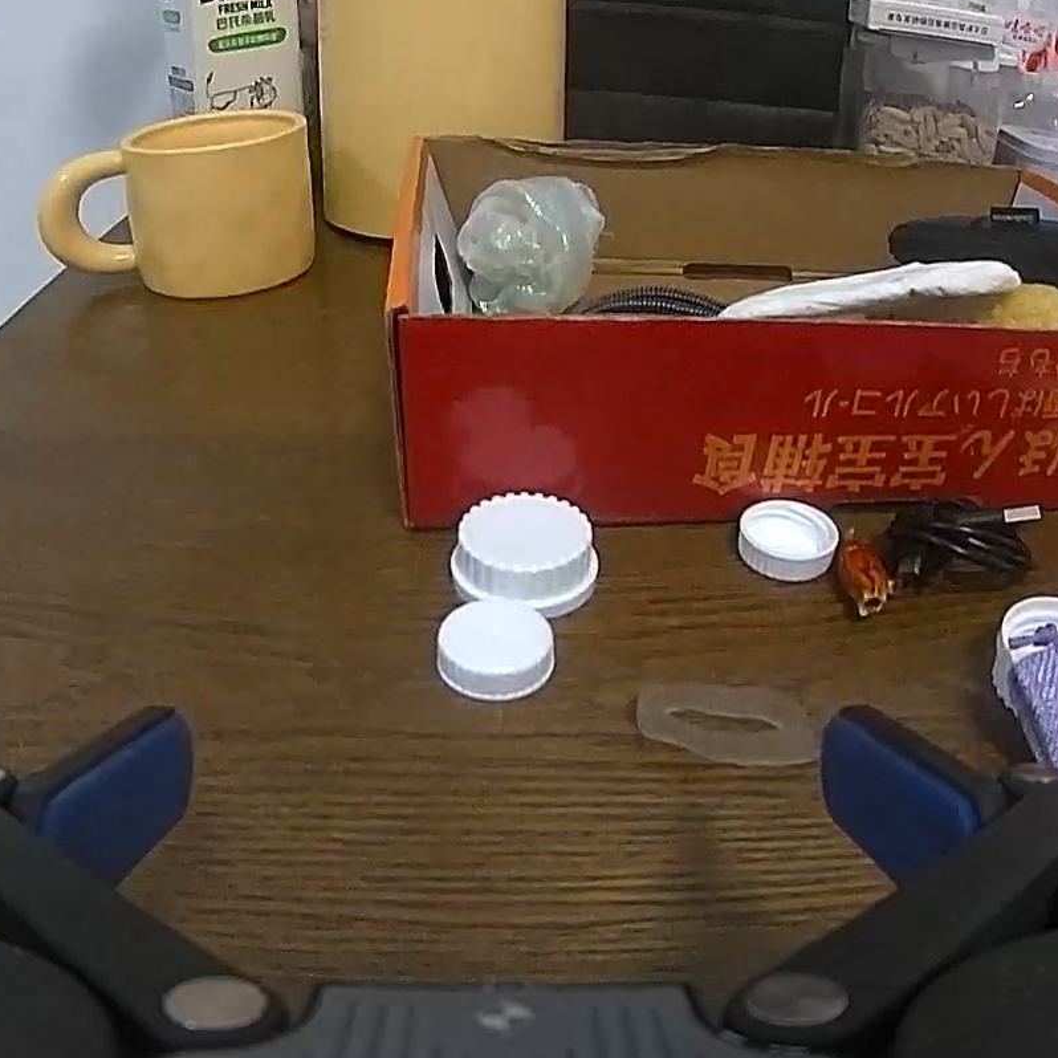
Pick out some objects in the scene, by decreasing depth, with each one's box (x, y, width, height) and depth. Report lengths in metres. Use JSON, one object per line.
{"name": "yellow mug", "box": [38, 111, 278, 187], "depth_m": 0.442}
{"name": "crumpled clear plastic bag", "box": [457, 176, 148, 140], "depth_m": 0.411}
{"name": "white plastic bottle cap", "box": [737, 500, 102, 82], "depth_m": 0.280}
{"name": "black coiled cable", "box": [875, 500, 159, 89], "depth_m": 0.272}
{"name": "white plastic bottle cap", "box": [451, 493, 147, 125], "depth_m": 0.266}
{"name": "white plastic bottle cap", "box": [438, 599, 116, 104], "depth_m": 0.241}

